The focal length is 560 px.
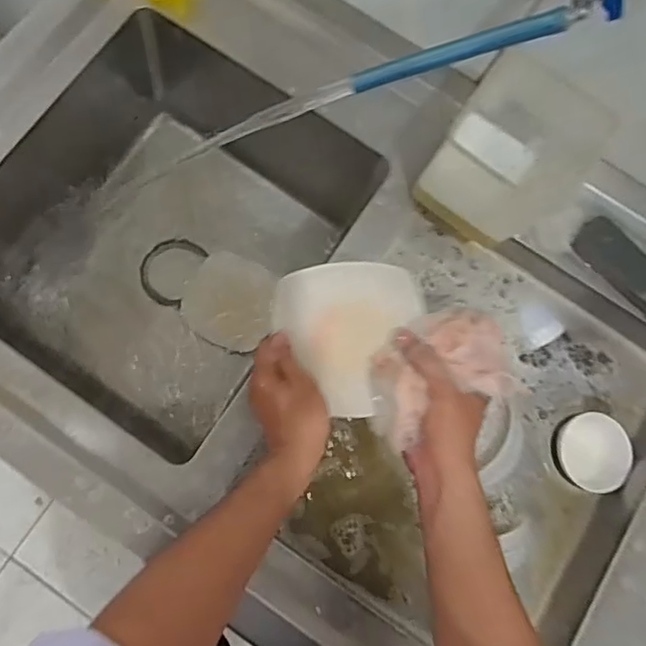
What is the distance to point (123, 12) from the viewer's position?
0.70 m

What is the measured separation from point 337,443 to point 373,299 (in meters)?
0.24

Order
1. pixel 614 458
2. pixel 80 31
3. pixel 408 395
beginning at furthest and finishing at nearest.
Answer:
pixel 614 458 → pixel 80 31 → pixel 408 395

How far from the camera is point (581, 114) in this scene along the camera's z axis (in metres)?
0.64

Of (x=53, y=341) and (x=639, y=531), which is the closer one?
(x=639, y=531)

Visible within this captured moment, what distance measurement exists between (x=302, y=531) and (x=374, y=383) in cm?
25.3

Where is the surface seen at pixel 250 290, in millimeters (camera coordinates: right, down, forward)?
(-124, -55, 912)

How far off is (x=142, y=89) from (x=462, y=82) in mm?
523

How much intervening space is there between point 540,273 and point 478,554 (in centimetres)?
42.2

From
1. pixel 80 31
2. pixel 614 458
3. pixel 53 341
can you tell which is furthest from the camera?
pixel 53 341

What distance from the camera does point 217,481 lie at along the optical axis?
0.61 metres

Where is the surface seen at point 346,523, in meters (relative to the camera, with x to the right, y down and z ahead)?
(0.024, 0.239, 0.690)

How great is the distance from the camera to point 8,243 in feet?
2.58

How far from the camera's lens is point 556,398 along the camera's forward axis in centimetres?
77.0

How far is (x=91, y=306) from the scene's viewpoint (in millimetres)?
859

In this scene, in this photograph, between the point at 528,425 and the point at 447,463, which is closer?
the point at 447,463

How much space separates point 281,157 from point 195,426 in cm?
45.0

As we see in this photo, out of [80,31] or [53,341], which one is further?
[53,341]

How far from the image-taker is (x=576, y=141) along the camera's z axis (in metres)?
0.66

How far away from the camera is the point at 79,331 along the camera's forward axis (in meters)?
0.85

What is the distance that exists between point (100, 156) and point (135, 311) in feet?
0.84

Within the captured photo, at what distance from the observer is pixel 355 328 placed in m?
0.55

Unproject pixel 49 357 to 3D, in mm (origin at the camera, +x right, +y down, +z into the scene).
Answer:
(-395, 49, 764)
